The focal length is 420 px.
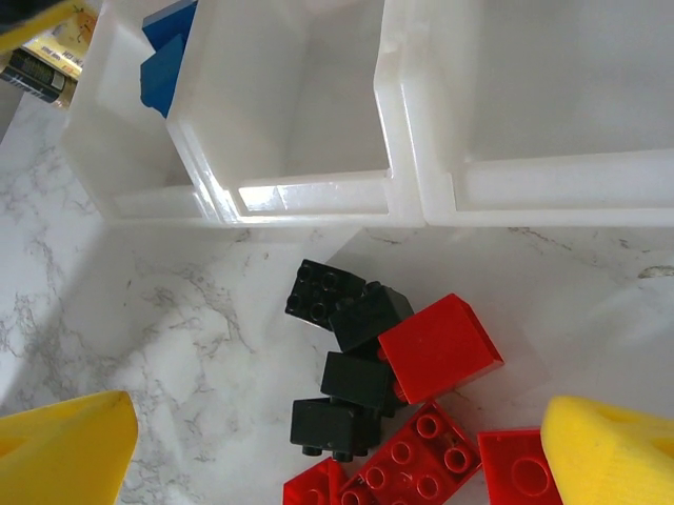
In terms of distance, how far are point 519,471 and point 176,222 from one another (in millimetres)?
230

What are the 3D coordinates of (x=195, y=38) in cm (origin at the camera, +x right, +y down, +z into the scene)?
(-7.8, -12.0, 22.6)

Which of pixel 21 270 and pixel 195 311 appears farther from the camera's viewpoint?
pixel 21 270

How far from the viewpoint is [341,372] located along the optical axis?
0.185 metres

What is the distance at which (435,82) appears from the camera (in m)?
0.156

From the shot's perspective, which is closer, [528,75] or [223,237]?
[528,75]

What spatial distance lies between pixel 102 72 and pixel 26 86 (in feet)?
0.690

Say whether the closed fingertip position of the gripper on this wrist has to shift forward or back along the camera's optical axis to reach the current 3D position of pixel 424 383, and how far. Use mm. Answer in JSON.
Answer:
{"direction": "forward", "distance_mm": 73}

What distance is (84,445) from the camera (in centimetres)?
7.7

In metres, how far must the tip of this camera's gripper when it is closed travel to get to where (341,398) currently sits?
0.093

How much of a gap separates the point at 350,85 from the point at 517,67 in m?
0.100

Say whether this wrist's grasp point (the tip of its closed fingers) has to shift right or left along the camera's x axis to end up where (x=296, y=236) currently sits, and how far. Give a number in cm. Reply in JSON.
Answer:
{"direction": "left", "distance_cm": 2.6}

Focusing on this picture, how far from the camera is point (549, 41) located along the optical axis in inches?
8.25

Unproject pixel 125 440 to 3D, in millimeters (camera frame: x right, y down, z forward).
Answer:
(-46, 41, 90)

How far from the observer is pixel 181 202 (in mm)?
255

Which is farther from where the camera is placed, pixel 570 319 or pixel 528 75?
pixel 528 75

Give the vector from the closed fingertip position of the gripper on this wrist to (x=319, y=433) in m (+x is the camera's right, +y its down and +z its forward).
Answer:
(-0.008, 0.043, 0.089)

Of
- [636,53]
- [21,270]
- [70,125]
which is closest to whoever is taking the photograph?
[636,53]

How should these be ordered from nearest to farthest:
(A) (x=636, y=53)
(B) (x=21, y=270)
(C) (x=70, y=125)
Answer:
1. (A) (x=636, y=53)
2. (C) (x=70, y=125)
3. (B) (x=21, y=270)

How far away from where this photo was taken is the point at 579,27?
0.668 ft

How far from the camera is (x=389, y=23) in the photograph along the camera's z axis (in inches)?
6.39

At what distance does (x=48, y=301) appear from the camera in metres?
0.375

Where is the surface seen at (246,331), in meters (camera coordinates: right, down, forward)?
(-0.056, 0.047, 0.257)

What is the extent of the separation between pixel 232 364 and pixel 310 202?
0.117 metres

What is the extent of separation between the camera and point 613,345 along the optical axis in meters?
0.166

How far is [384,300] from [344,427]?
0.189ft

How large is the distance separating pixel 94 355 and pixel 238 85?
23.8 centimetres
